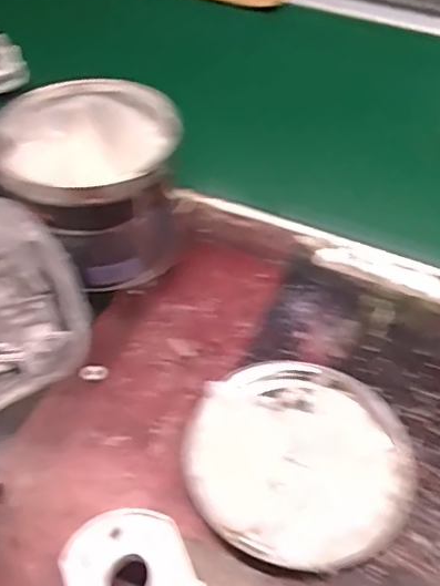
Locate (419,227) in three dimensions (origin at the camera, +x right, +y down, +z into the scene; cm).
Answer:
(32.8, -10.7, 102.6)

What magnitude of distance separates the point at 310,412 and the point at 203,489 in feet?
0.295

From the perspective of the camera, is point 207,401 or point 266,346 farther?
point 266,346

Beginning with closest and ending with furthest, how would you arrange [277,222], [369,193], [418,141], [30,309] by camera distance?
[30,309], [277,222], [418,141], [369,193]

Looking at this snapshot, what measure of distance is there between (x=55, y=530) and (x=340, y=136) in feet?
2.475

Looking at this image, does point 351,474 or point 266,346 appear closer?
point 351,474

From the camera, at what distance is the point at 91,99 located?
480 mm

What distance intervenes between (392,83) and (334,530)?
680 millimetres

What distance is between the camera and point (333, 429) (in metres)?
0.393

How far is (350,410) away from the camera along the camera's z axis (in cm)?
40.3

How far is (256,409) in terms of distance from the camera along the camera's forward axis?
38.1 cm

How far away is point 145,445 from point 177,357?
0.069 m

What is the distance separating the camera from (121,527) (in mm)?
328

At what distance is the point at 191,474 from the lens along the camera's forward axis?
36.4 centimetres

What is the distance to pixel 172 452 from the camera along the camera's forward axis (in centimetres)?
38.3

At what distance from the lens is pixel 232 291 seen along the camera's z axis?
470 millimetres

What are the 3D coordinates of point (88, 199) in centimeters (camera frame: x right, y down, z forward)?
(-8.5, -6.0, 40.0)

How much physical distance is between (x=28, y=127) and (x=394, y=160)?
25.21 inches

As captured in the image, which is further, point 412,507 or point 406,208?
point 406,208

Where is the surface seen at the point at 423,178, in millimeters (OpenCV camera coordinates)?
(314, -176, 962)

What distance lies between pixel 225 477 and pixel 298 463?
0.045 metres

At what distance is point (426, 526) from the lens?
0.355m

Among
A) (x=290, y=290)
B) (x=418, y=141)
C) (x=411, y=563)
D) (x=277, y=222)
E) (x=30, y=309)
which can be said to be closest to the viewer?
(x=411, y=563)
